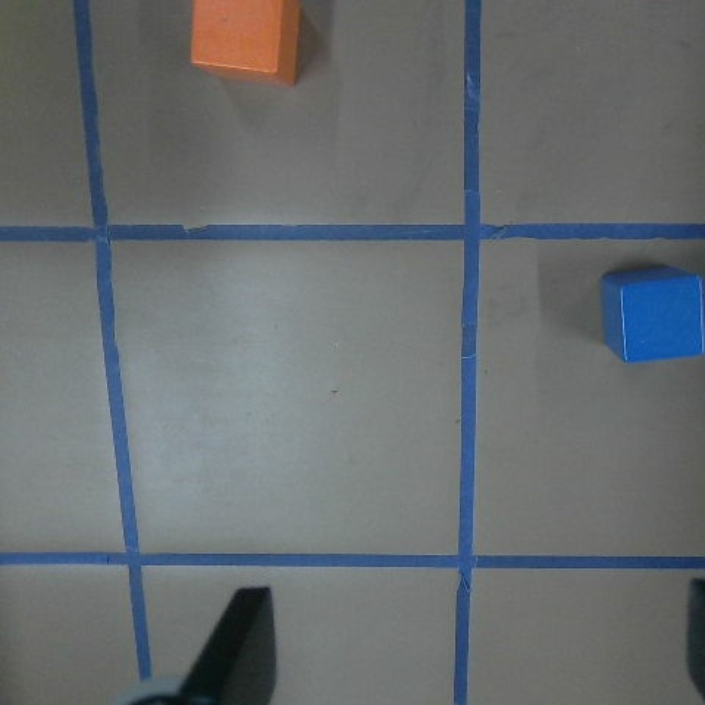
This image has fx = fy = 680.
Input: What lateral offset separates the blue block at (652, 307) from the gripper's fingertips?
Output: Something like 12.4 cm to the right.
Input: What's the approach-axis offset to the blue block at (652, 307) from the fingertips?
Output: About 26.0 cm, forward only.
